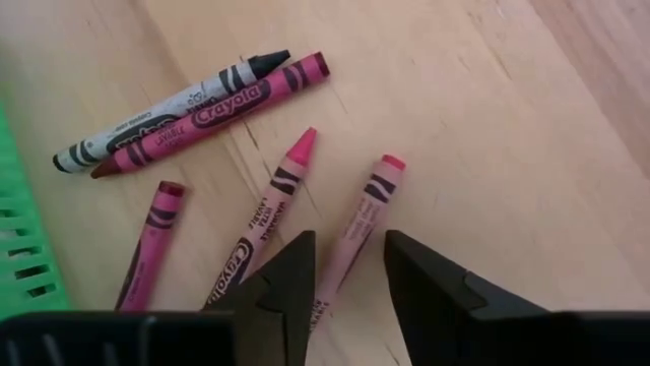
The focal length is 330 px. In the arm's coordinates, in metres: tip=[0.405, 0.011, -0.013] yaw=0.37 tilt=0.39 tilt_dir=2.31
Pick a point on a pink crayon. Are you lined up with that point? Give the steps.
Pink crayon: at (382, 183)
Spot straight below the gripper: (353, 241)
Gap right in the image ~ 0.009 m
Gap up in the image ~ 0.019 m
Image right, in the arm's axes = (cos(yaw), sin(yaw)) = (cos(0.37), sin(0.37)) = (0.932, 0.362)
Image up, in the arm's axes = (-sin(yaw), cos(yaw)) = (-0.362, 0.932)
Move = gap right * image right + gap up * image up = 0.009 * (0.932, 0.362) + 0.019 * (-0.362, 0.932) = (0.002, 0.021) m
New position = tip + move = (0.405, 0.011) + (0.002, 0.021) = (0.407, 0.032) m
Length of the move = sqrt(0.002**2 + 0.021**2) = 0.021 m
Lined up (within 0.02 m)? 0.021 >= 0.02, so no
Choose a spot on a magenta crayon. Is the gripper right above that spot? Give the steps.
Magenta crayon: at (306, 72)
Spot straight below the gripper: (353, 241)
Gap right in the image ~ -0.014 m
Gap up in the image ~ 0.053 m
Image right, in the arm's axes = (cos(yaw), sin(yaw)) = (cos(0.37), sin(0.37)) = (0.932, 0.362)
Image up, in the arm's axes = (-sin(yaw), cos(yaw)) = (-0.362, 0.932)
Move = gap right * image right + gap up * image up = -0.014 * (0.932, 0.362) + 0.053 * (-0.362, 0.932) = (-0.032, 0.044) m
New position = tip + move = (0.405, 0.011) + (-0.032, 0.044) = (0.373, 0.055) m
Length of the move = sqrt((-0.032)**2 + 0.044**2) = 0.054 m
Lined up (within 0.02 m)? 0.054 >= 0.02, so no
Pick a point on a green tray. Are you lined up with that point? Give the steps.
Green tray: at (33, 291)
Spot straight below the gripper: (353, 241)
Gap right in the image ~ -0.103 m
Gap up in the image ~ -0.017 m
Image right, in the arm's axes = (cos(yaw), sin(yaw)) = (cos(0.37), sin(0.37)) = (0.932, 0.362)
Image up, in the arm's axes = (-sin(yaw), cos(yaw)) = (-0.362, 0.932)
Move = gap right * image right + gap up * image up = -0.103 * (0.932, 0.362) + (-0.017) * (-0.362, 0.932) = (-0.090, -0.053) m
New position = tip + move = (0.405, 0.011) + (-0.090, -0.053) = (0.315, -0.042) m
Length of the move = sqrt((-0.090)**2 + (-0.053)**2) = 0.104 m
Lined up (within 0.02 m)? 0.104 >= 0.02, so no
